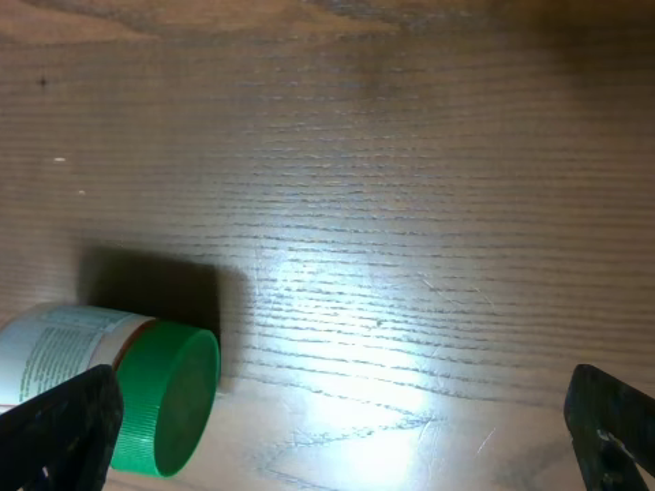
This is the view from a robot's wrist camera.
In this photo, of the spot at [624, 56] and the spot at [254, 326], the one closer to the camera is the spot at [624, 56].
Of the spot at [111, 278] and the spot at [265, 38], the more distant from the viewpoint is the spot at [111, 278].
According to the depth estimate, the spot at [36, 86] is 20.6 cm from the camera.
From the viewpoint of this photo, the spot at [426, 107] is 17.9 cm away.
